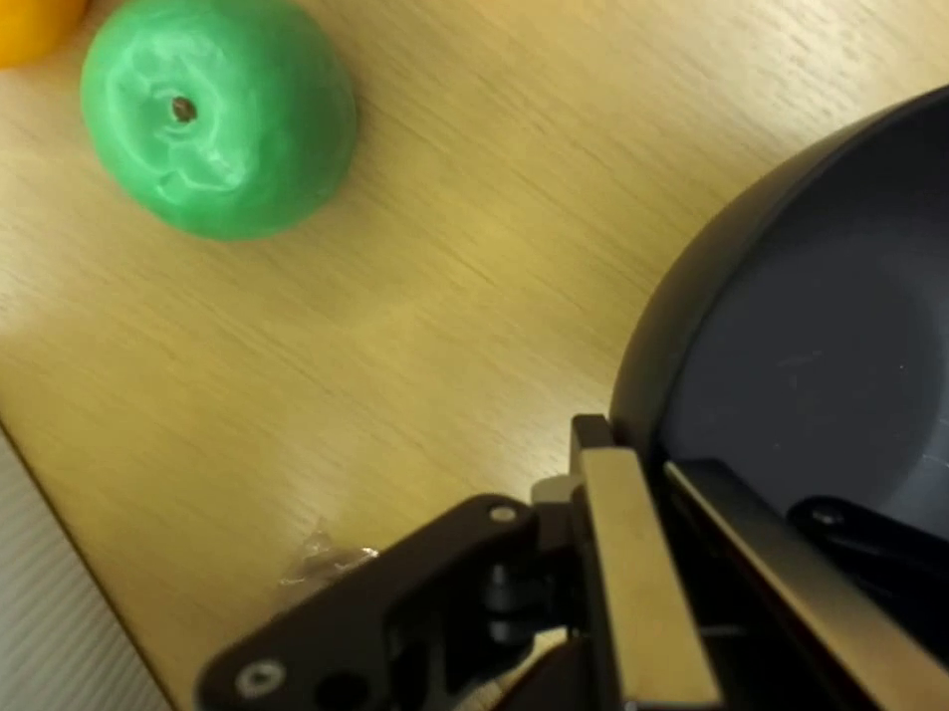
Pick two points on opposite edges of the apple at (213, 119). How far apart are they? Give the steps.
True size ≈ 7.9 cm
Endpoints: (85, 119), (355, 119)
Size in pixels = 355 - 85 = 270 px
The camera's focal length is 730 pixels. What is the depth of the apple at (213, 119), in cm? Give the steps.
Distance from the camera = focal length * true size / size in pixels = 730 * 7.9 / 270 = 21.4 cm
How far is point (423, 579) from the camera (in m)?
0.10
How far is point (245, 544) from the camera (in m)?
0.33
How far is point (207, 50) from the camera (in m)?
0.20
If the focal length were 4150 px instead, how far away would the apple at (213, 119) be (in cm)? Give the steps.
Distance from the camera = focal length * true size / size in pixels = 4150 * 7.9 / 270 = 121.4 cm
